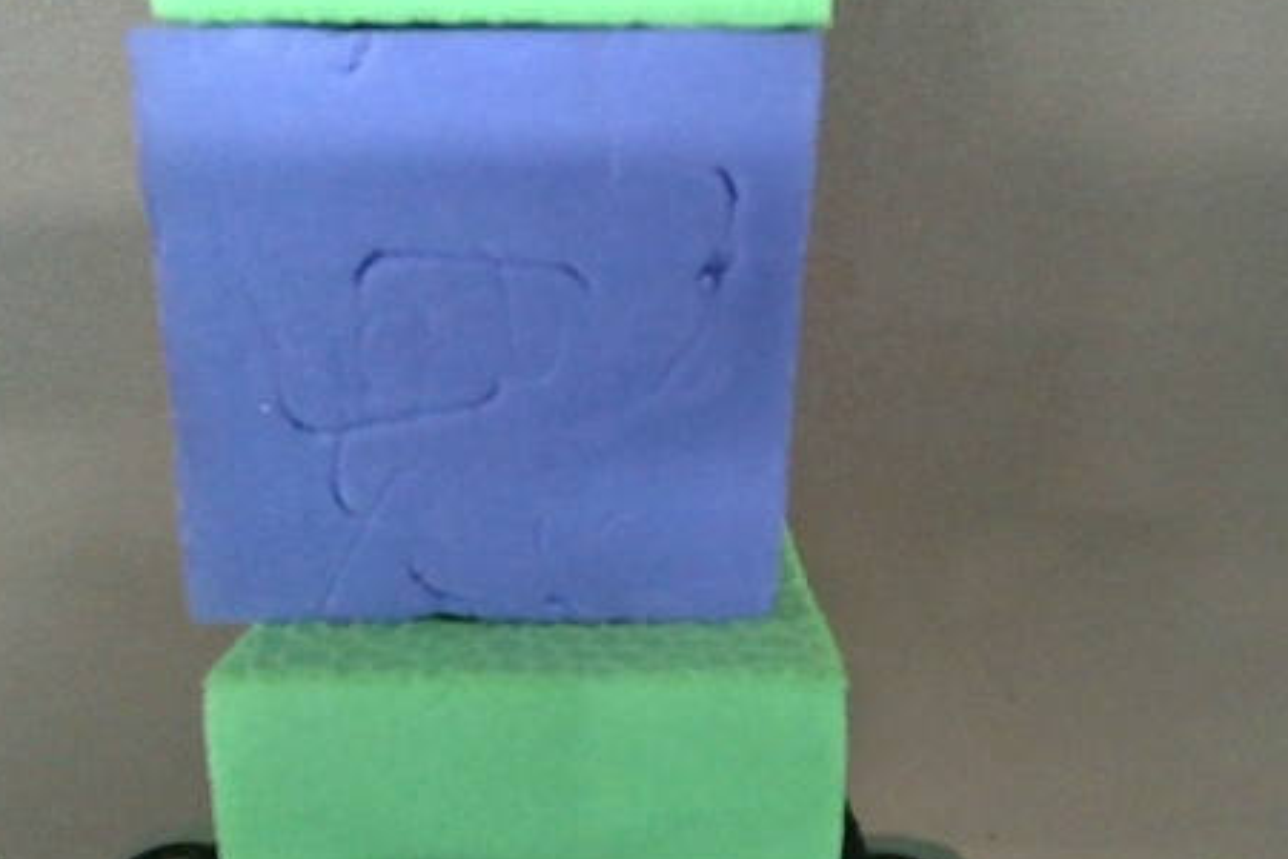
the purple block at pixel [482, 270] broader than 8 cm
Answer yes or no.

No.

Estimate depth: the purple block at pixel [482, 270].

The purple block at pixel [482, 270] is at a depth of 9.8 cm.

